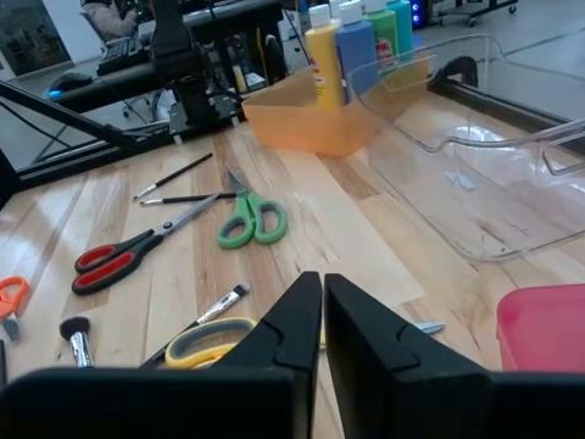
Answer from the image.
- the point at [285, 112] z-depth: 541 mm
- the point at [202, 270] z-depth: 383 mm
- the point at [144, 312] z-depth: 349 mm
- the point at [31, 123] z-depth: 717 mm
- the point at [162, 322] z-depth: 333 mm
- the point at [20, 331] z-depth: 363 mm
